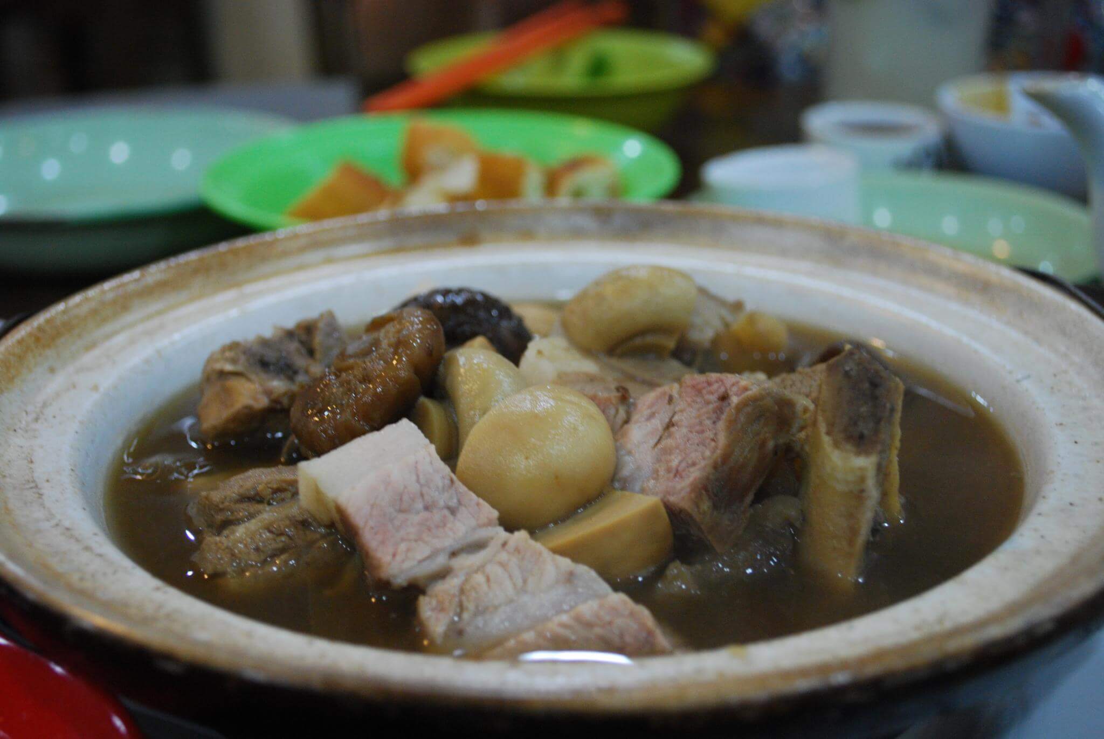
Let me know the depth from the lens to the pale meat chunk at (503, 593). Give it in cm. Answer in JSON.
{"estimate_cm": 22.5}
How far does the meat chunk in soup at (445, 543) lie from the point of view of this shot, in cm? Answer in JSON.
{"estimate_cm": 23.4}
